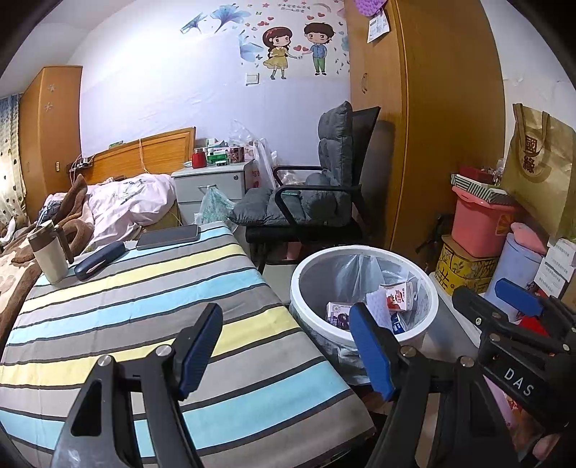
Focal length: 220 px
### Say which is nearer to the lens: the white trash bin at (421, 331) or the dark case at (98, 264).
The white trash bin.

### Distance, the grey cushioned chair at (317, 201) to the striped table at (143, 317)?
60.7 centimetres.

### Kindly provide the distance between the spot at (191, 237) and the phone at (167, 237).
6.4 centimetres.

### Find the distance between the striped table at (143, 317) and the camera.
26.3 centimetres.

